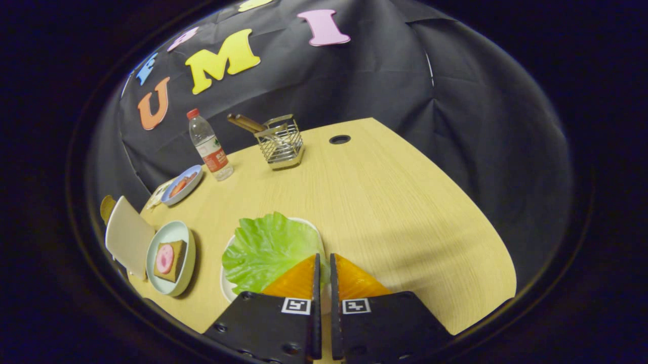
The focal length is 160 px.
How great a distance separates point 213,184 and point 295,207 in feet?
1.01

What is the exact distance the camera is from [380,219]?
19.5 centimetres

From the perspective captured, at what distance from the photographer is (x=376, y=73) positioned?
50.2 cm

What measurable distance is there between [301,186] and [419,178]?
199 mm

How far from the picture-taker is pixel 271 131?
28.0cm

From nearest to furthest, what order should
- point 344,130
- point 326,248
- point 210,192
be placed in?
point 326,248, point 210,192, point 344,130

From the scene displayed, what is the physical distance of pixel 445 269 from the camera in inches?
4.53

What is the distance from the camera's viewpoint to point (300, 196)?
26.2cm

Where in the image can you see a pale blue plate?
(175, 233)

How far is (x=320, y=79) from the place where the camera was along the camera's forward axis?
0.52m

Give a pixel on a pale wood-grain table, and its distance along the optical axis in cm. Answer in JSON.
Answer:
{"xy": [405, 213], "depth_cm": 19.2}

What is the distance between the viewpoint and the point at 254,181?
33.6 centimetres

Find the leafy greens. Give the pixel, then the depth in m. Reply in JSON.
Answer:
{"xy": [266, 249], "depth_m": 0.161}

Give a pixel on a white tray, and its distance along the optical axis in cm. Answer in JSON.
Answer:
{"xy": [229, 290], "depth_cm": 12.8}

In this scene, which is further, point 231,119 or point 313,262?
point 231,119

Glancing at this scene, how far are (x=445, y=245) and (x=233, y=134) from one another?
814mm

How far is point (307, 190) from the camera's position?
0.27 m

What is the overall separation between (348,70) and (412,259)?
729 mm

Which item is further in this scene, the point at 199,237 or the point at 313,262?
the point at 199,237

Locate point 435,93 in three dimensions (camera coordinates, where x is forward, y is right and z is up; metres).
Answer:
(0.483, 0.467, 0.460)

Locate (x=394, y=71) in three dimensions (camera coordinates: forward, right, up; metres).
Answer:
(0.475, 0.277, 0.548)
